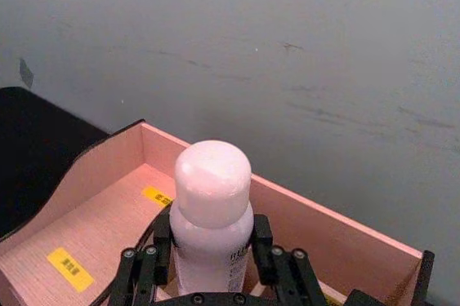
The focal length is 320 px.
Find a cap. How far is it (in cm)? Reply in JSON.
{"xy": [212, 168], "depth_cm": 13.3}
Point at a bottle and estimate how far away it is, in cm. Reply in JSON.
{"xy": [212, 211], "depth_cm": 13.4}
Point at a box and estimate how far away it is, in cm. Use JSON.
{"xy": [113, 190], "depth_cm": 33.8}
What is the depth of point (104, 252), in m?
0.27
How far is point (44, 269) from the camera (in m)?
0.26
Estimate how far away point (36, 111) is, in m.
0.67
